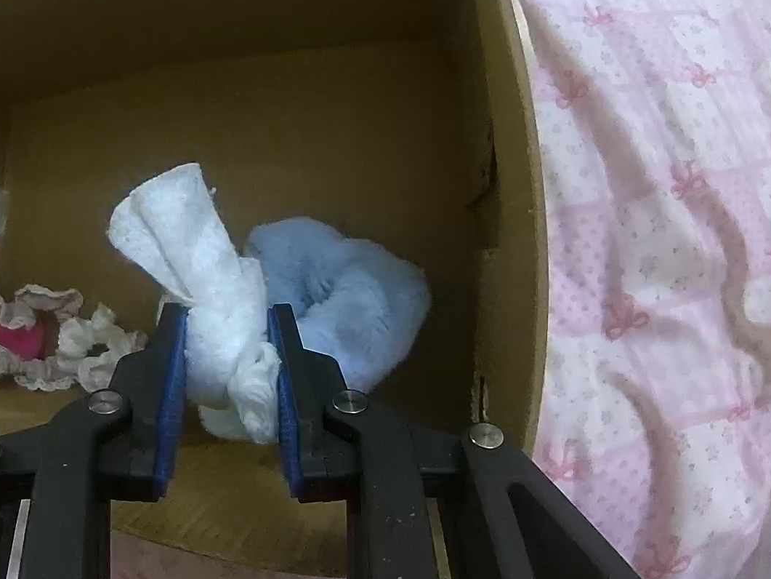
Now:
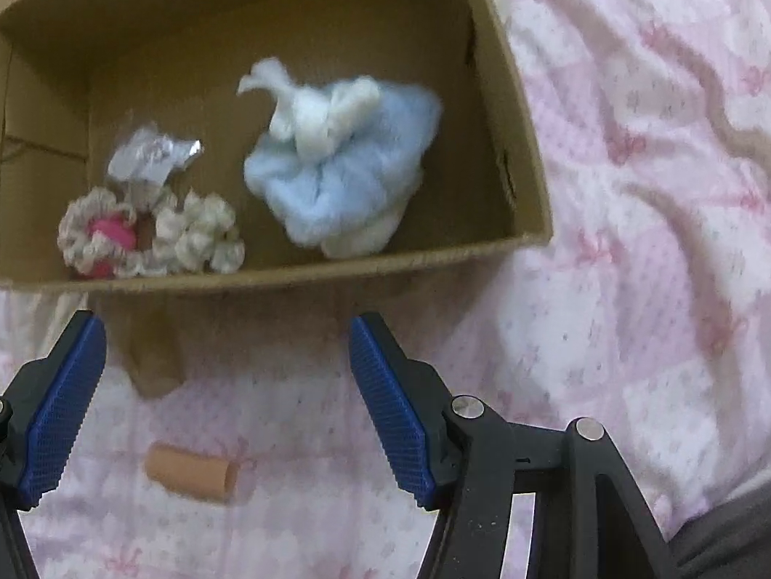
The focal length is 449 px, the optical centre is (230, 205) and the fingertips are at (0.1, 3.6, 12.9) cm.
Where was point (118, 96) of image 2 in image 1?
[43, 152]
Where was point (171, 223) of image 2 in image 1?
[76, 337]
